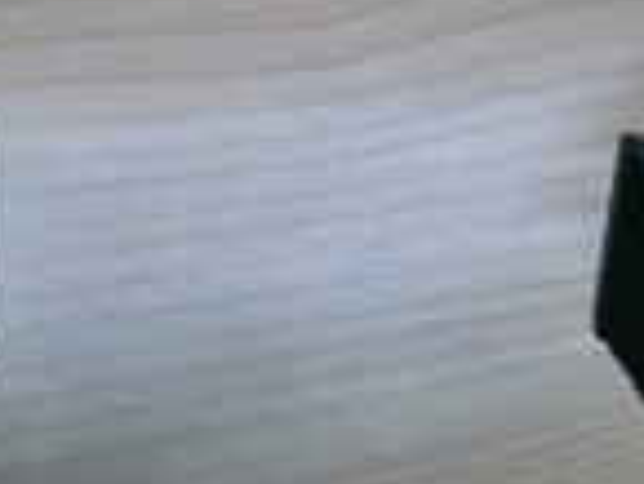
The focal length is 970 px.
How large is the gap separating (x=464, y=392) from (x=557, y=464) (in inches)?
0.66

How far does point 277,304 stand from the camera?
15.5 centimetres

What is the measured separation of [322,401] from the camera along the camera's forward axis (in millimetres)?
150

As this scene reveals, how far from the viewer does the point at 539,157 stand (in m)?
0.18

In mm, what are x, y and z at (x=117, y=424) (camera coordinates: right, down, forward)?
(-30, 26, 141)

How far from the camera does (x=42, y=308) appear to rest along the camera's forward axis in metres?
0.14

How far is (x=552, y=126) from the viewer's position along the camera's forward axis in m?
0.18

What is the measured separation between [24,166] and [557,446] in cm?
9.4

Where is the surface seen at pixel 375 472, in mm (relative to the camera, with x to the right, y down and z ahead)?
(7, 34, 148)

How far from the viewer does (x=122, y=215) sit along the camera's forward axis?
154mm

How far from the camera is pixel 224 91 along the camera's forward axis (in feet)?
0.55

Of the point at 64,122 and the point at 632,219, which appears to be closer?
the point at 632,219

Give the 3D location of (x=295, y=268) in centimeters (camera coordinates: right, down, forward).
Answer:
(-0.5, 0.4, 15.8)

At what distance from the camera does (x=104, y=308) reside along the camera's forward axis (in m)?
0.15

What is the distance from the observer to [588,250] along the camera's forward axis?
0.17 metres

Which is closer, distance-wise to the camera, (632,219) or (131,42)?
(632,219)

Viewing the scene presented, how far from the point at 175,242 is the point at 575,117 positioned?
80mm

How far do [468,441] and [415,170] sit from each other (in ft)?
0.15

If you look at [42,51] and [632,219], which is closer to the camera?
[632,219]

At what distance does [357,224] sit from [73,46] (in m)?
0.06

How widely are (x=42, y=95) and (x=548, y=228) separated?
0.296 ft
